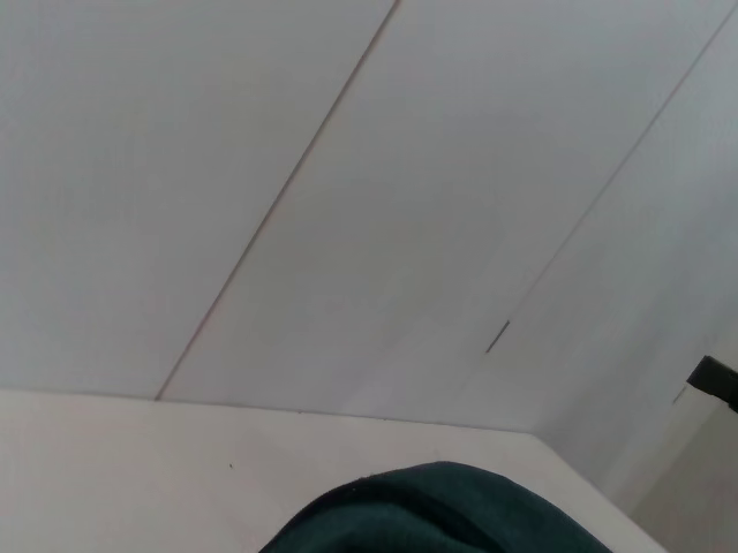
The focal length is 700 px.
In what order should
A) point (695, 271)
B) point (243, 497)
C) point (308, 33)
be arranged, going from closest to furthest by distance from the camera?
point (308, 33) → point (243, 497) → point (695, 271)

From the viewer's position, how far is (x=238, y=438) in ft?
1.78

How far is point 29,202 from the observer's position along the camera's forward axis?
38.1cm

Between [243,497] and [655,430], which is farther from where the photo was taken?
[655,430]

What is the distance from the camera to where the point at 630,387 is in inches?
45.83

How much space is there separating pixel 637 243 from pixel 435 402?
32.1 cm

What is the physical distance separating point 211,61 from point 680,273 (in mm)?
822

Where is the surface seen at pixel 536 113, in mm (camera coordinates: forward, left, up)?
(600, -149, 142)

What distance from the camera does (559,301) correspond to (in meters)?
0.83

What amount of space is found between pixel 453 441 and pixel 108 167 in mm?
545

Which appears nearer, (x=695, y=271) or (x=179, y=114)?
(x=179, y=114)

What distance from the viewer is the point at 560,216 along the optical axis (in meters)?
0.72

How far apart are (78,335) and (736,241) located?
0.97 metres

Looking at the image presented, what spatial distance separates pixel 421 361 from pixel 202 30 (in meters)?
0.43

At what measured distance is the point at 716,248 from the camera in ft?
3.40

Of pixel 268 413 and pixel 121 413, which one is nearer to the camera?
pixel 121 413

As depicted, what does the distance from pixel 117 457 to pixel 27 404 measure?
0.06 meters

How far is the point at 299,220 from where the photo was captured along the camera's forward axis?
0.51 metres

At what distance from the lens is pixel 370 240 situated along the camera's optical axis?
0.56m

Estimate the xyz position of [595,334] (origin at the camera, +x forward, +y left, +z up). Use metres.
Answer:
(0.950, -0.315, -0.074)

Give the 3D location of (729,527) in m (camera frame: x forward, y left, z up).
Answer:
(1.657, -0.862, -0.580)

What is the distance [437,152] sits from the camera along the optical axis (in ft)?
1.81

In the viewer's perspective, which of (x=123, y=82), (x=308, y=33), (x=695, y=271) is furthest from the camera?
(x=695, y=271)
